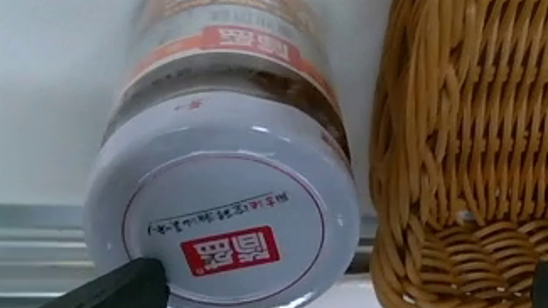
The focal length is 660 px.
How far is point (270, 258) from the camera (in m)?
0.156
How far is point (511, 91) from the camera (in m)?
0.246
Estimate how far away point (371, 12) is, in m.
0.225
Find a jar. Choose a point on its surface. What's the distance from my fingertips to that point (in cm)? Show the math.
Where the fingertips would meet: pixel (344, 274), depth ≈ 14.9 cm
Jar: pixel (221, 180), depth ≈ 14.0 cm
Forward = object depth − fingertip depth = 14.0 − 14.9 = -0.9 cm
Right of the fingertips ≈ -2.6 cm
Down from the fingertips ≈ -2.1 cm
Total distance = √(forward² + right² + down²) = √((-0.9)² + (-2.6)² + (-2.1)²) = 3.5 cm
